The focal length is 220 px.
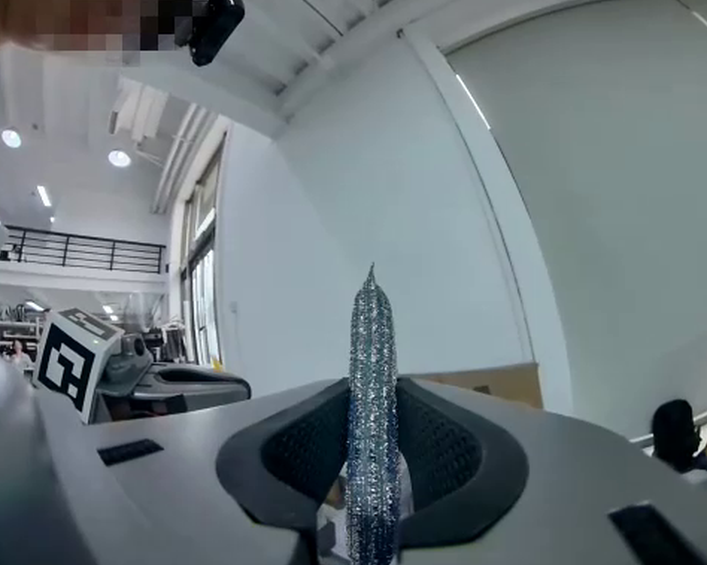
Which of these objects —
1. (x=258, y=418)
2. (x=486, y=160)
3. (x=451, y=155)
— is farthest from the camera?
(x=451, y=155)

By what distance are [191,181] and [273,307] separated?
4.354 m

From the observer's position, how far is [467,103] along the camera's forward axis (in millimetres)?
596

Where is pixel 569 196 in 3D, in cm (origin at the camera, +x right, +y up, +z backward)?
(73.7, 29.1, -53.7)

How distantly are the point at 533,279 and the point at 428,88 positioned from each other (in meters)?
0.862

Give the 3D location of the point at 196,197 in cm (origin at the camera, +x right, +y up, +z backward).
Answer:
(-325.2, 165.1, -403.4)

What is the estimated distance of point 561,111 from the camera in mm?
502

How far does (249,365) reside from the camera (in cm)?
151.1

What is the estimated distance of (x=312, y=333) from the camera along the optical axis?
1.091 m

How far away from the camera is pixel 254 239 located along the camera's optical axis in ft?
4.938

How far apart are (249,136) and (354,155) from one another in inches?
56.70

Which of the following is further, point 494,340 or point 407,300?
point 407,300

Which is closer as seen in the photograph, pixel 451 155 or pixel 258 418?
pixel 258 418

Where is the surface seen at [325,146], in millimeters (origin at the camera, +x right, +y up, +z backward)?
(-161, 710, -1077)

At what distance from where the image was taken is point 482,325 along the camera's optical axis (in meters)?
0.611

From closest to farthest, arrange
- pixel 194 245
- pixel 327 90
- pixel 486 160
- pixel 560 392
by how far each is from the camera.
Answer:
1. pixel 560 392
2. pixel 486 160
3. pixel 327 90
4. pixel 194 245

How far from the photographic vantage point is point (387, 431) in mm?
86

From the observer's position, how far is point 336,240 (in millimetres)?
1003

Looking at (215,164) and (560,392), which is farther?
(215,164)

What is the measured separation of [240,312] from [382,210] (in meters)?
1.306

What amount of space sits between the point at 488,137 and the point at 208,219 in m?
3.617

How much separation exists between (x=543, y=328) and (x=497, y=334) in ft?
0.442

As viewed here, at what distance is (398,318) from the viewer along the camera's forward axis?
31.39 inches
